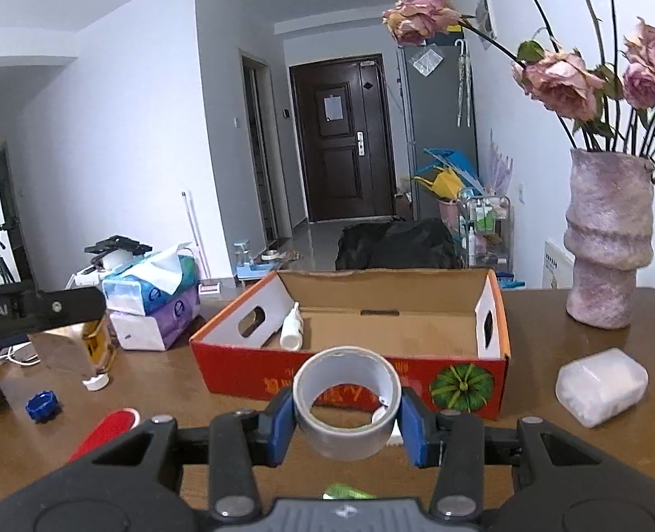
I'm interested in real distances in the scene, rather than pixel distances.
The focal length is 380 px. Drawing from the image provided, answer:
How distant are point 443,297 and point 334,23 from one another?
4639mm

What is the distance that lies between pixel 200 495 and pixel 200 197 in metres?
2.847

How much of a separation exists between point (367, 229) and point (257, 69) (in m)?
3.198

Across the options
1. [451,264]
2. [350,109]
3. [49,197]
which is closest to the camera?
[451,264]

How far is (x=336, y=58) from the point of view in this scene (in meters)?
4.325

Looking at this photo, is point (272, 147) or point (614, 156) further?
point (272, 147)

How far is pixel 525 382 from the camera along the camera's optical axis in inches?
14.15

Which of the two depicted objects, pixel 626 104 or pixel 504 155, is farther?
pixel 504 155

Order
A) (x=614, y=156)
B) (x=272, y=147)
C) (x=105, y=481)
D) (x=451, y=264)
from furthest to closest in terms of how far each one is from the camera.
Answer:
(x=272, y=147), (x=451, y=264), (x=614, y=156), (x=105, y=481)

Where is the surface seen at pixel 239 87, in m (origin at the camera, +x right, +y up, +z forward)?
(-0.853, 1.719, 3.266)

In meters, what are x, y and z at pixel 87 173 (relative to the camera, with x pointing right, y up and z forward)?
(-2.258, 0.924, 2.961)

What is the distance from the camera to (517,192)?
1762 millimetres

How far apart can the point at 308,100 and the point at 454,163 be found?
2.837 m

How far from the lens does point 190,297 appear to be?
2.065 feet

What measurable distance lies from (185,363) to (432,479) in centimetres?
37.9

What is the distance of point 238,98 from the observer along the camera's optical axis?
3.243m

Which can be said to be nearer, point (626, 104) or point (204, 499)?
point (204, 499)

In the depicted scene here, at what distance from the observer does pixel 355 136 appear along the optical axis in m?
4.662

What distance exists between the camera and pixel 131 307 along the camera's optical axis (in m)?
0.527

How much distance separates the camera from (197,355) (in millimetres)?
404

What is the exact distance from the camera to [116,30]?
247.1 cm

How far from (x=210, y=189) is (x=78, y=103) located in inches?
68.07

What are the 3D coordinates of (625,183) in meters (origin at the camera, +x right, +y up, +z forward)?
(0.362, 0.114, 0.350)
